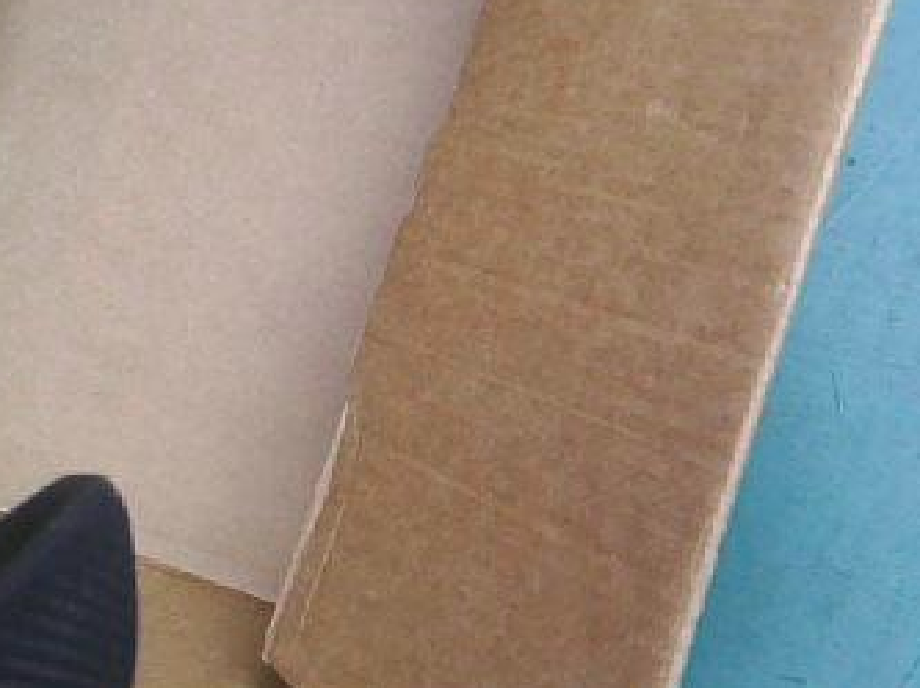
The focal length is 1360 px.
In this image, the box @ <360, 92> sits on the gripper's left.
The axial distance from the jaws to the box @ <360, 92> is 0.222 m.
